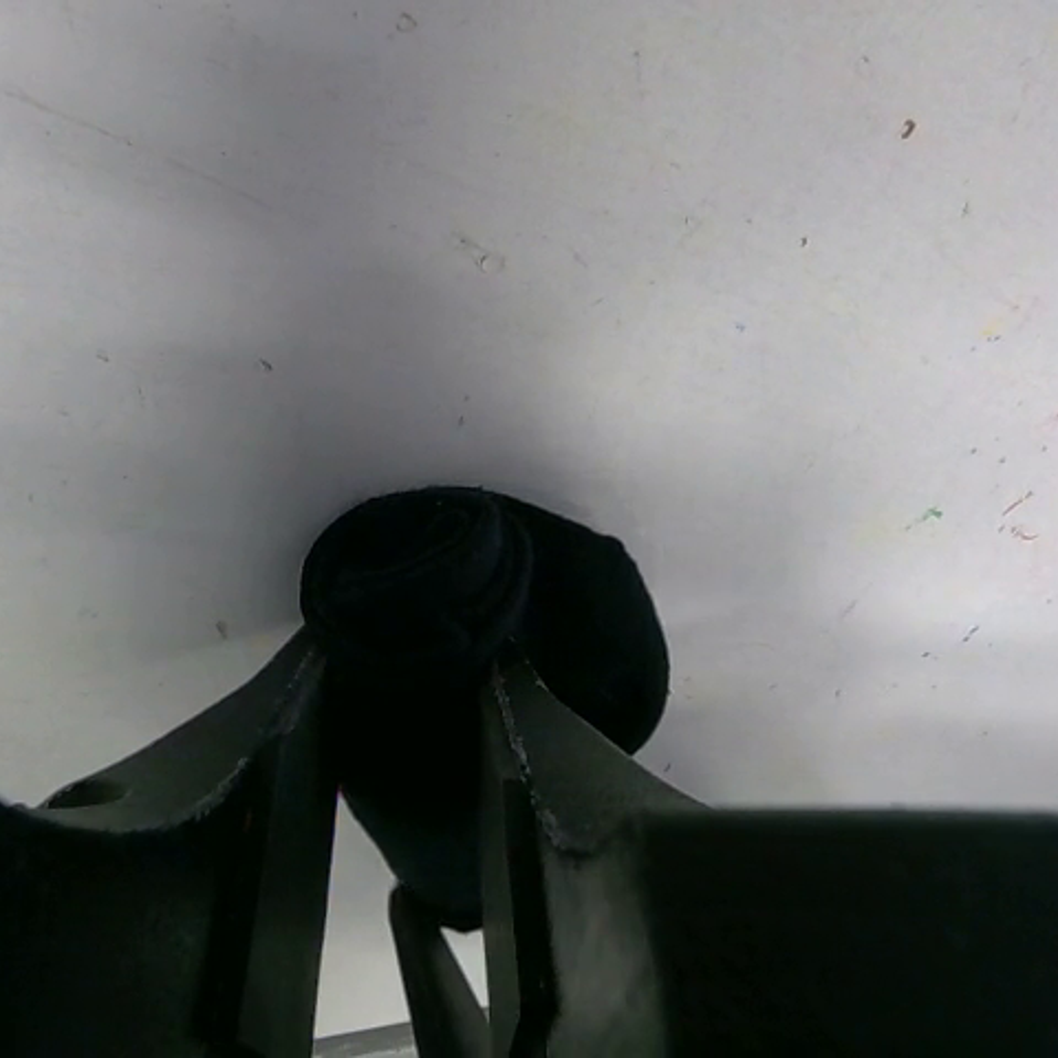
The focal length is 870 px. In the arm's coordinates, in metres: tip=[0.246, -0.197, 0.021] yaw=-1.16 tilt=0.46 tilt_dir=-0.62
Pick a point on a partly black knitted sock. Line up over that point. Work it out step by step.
Partly black knitted sock: pixel (422, 578)
Where the gripper would land: (412, 637)
Error right in the picture: about 0.000 m
Error up in the picture: about 0.016 m
Picture right, in the arm's axes = (cos(yaw), sin(yaw)) = (cos(-1.16), sin(-1.16)) = (0.399, -0.917)
Picture up, in the arm's axes = (-sin(yaw), cos(yaw)) = (0.917, 0.399)
Move = error right * picture right + error up * picture up = 0.000 * (0.399, -0.917) + 0.016 * (0.917, 0.399) = (0.015, 0.006) m
New position = tip + move = (0.246, -0.197) + (0.015, 0.006) = (0.261, -0.191) m
Length of the move = sqrt(0.015^2 + 0.006^2) = 0.016 m
Already lined up (within 0.02 m)? 0.016 < 0.02, so yes
